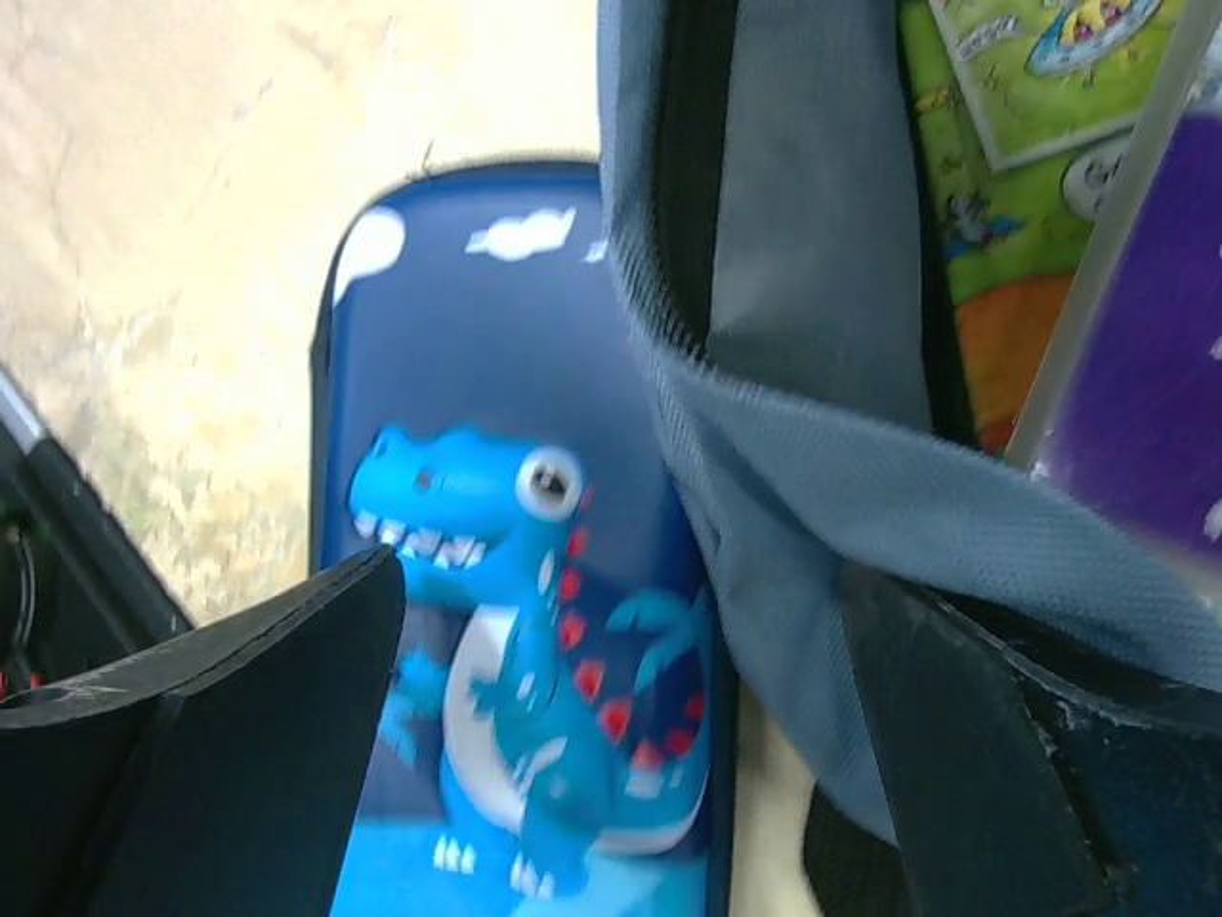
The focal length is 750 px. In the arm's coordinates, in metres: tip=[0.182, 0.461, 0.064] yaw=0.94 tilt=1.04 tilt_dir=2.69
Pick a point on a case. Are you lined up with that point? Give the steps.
Case: at (514, 572)
Spot straight below the gripper: (635, 561)
Error right in the image ≈ -0.025 m
Error up in the image ≈ -0.002 m
Image right, in the arm's axes = (cos(yaw), sin(yaw)) = (cos(0.94), sin(0.94)) = (0.590, 0.808)
Image up, in the arm's axes = (-sin(yaw), cos(yaw)) = (-0.808, 0.590)
Move = error right × image right + error up × image up = -0.025 × (0.590, 0.808) + (-0.002) × (-0.808, 0.590) = (-0.013, -0.021) m
Goal = tip + move = (0.182, 0.461) + (-0.013, -0.021) = (0.169, 0.440) m
Distance to move = √((-0.013)² + (-0.021)²) = 0.025 m
Lined up (within 0.02 m)? 0.025 ≥ 0.02, so no
